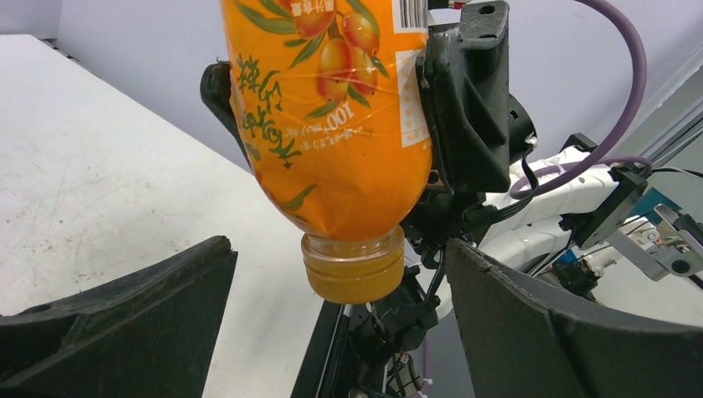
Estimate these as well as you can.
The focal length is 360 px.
tool tip to the bottle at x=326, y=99 (centimetres): 7
